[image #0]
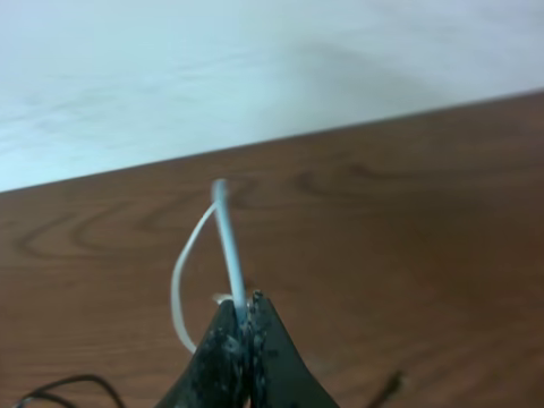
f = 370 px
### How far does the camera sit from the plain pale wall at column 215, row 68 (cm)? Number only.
42.4

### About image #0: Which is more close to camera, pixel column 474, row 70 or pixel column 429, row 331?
pixel column 429, row 331

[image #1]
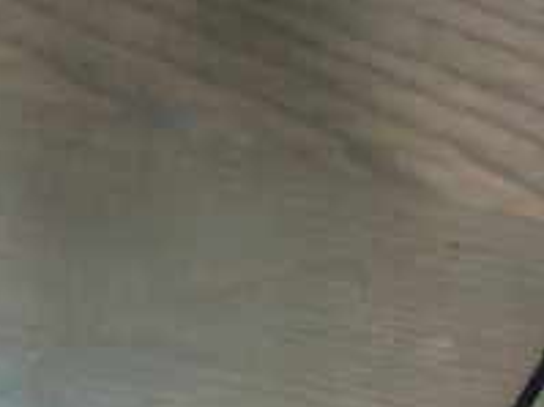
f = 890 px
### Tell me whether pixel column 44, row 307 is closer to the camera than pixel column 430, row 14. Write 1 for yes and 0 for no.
1

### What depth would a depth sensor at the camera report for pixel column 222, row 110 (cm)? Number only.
31.0

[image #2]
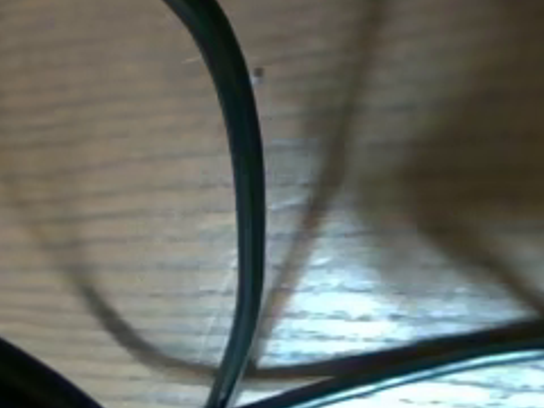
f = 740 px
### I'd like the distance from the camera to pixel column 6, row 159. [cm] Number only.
15.5

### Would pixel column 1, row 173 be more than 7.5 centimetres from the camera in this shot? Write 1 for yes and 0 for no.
1

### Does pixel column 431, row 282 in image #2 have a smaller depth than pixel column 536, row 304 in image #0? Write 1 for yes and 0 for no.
1

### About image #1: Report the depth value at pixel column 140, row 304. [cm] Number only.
29.0

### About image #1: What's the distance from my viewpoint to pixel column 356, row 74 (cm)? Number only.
32.7

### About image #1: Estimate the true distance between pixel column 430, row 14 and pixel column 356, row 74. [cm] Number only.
3.8

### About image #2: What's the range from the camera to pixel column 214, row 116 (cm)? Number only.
13.6

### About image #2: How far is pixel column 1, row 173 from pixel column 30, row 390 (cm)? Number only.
9.8

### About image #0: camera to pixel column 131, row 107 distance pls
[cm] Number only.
45.5

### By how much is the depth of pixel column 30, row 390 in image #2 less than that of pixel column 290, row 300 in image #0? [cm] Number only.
36.5

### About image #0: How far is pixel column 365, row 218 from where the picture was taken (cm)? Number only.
47.1

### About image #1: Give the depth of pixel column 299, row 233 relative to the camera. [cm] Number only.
31.1

